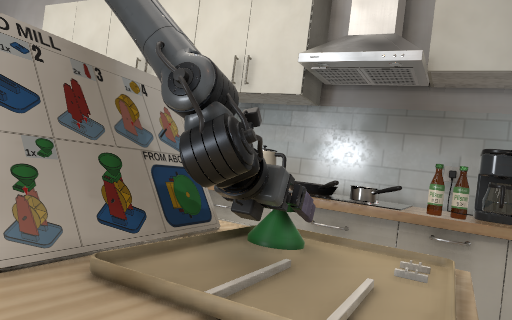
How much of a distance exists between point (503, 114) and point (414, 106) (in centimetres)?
43.2

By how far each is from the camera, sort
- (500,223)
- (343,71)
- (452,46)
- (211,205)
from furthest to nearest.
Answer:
(343,71)
(452,46)
(500,223)
(211,205)

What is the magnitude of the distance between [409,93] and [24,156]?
2168mm

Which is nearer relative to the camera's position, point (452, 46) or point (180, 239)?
point (180, 239)

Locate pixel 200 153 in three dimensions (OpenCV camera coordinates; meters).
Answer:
(-0.059, -0.007, 0.416)

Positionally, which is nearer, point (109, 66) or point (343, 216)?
point (109, 66)

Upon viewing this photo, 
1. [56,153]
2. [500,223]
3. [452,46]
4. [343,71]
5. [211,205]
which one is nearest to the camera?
[56,153]

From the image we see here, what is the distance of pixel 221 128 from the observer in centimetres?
41.4

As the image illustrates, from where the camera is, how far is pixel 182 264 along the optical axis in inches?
17.10

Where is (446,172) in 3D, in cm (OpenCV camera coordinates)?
(102.3, 6.7, 210.6)

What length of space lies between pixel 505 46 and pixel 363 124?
2.656ft

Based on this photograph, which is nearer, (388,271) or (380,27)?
(388,271)

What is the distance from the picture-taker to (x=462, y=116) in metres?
2.099

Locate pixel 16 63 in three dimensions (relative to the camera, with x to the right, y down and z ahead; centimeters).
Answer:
(-27.8, -11.2, 45.4)

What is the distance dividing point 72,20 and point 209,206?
3.010 metres

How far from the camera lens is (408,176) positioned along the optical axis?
2.200 m

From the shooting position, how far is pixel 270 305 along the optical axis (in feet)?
1.114

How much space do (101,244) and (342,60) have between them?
169.6cm

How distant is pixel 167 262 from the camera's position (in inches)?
17.12

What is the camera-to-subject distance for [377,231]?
1.698 meters

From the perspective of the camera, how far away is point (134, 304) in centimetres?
31.4

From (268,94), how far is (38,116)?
1909mm

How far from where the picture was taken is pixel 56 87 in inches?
19.48
